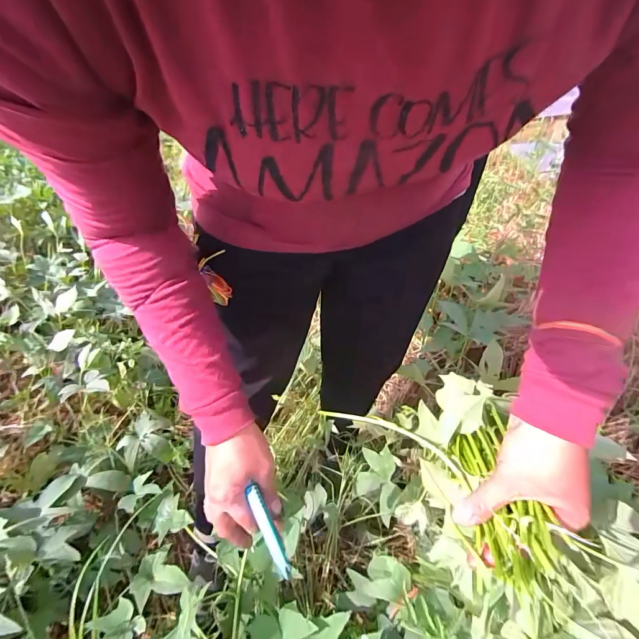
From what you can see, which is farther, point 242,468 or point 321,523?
point 321,523

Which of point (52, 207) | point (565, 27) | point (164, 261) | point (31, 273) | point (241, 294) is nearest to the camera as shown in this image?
point (565, 27)

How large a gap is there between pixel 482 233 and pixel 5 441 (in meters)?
1.357

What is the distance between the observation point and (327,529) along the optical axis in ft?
2.471

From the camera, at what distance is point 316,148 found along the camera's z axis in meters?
0.219

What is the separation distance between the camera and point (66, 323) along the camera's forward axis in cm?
102.3

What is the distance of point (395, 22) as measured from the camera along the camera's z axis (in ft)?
0.470

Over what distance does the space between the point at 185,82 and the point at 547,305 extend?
324mm

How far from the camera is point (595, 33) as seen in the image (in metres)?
0.173

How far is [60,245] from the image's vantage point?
1.284m

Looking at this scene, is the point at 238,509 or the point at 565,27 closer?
the point at 565,27

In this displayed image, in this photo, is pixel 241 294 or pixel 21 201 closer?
pixel 241 294

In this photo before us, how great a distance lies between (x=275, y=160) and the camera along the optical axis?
0.742 ft

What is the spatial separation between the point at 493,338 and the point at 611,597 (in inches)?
21.24

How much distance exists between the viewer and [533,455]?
0.280 metres

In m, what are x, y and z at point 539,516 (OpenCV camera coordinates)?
(0.167, 0.149, 0.264)

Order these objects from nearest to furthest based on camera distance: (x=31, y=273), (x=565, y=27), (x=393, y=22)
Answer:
1. (x=393, y=22)
2. (x=565, y=27)
3. (x=31, y=273)

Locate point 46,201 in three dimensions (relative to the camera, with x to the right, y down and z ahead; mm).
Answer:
(-1146, -495, 1465)

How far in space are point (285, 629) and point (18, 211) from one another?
6.134 ft

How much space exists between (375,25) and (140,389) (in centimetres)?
101.9

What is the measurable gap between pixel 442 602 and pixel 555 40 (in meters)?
0.717

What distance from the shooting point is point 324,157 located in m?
0.225

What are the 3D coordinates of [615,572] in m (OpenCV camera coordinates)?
(0.218, 0.187, 0.257)
